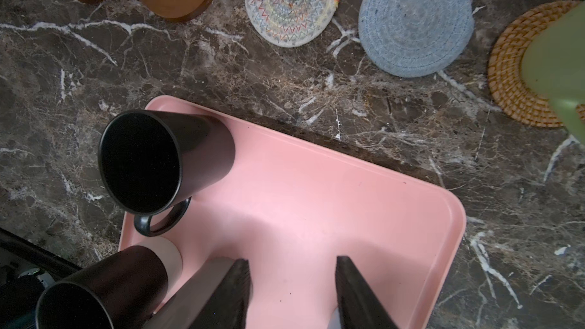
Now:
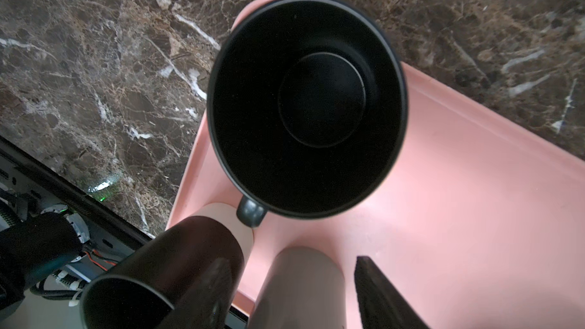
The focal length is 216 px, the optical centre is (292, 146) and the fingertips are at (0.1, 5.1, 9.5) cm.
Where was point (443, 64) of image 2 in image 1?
[268, 114]
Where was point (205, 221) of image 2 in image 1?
[136, 249]
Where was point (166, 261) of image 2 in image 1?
[100, 275]
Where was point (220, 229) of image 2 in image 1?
[148, 254]
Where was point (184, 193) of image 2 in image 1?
[127, 236]
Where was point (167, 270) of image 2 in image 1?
[100, 278]
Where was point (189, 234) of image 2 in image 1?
[121, 258]
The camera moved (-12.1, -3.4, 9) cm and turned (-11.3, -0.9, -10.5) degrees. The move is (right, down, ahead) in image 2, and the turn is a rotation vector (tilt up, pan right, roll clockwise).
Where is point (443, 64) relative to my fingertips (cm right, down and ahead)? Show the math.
In image 1: (268, 114)
Lens distortion: small
With the camera's turn undone = (268, 114) rotated by (11.3, 0.9, 10.5) degrees = (281, 65)
Shift in x = 281 - 443 = -162 px
Pixels from centre = 281 - 292 = -11 px
Depth = (focal length * move right - pixels from centre * move ahead) / shift = (216 * (-12.1) - (-11) * 9) / (-162) = (-2613.6 - (-99)) / (-162) = -2514.6 / (-162) = 15.5 cm
Right of the camera ≈ 10.9 cm
Down from the camera ≈ -5.5 cm
From the fingertips = (right, down, depth) - fingertips = (10.9, -5.5, 15.5) - (0.1, 5.1, 9.5) = (10.8, -10.6, 6.0) cm
If I closed now, would that point be between the fingertips? no
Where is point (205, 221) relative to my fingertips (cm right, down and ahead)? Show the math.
In image 1: (136, 249)
Lens distortion: small
With the camera's turn undone = (136, 249) rotated by (11.3, 0.9, 10.5) degrees = (138, 173)
Shift in x = 138 - 205 = -67 px
Pixels from centre = 138 - 292 = -154 px
Depth = (focal length * move right - pixels from centre * move ahead) / shift = (216 * (-12.1) - (-154) * 9) / (-67) = (-2613.6 - (-1386)) / (-67) = -1227.6 / (-67) = 18.3 cm
Right of the camera ≈ -7.3 cm
Down from the camera ≈ 5.9 cm
From the fingertips = (right, down, depth) - fingertips = (-7.3, 5.9, 18.3) - (0.1, 5.1, 9.5) = (-7.4, 0.8, 8.8) cm
If I closed now, would that point be between the fingertips? no
